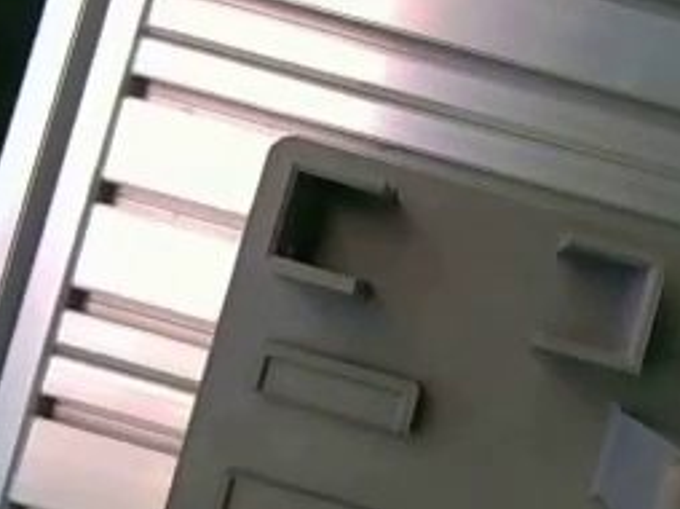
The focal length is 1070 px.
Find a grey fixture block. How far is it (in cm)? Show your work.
Pixel: (301, 379)
Opposite edges: (260, 366), (415, 411)
Apparent size = sqrt((415 - 260)^2 + (411 - 366)^2) = 161 px
Physical size ≈ 5.5 cm
Distance = focal length * physical size / apparent size = 1070 * 5.5 / 161 = 36.6 cm
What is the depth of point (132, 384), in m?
0.379
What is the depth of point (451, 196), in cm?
37.3
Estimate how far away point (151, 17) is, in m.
0.384
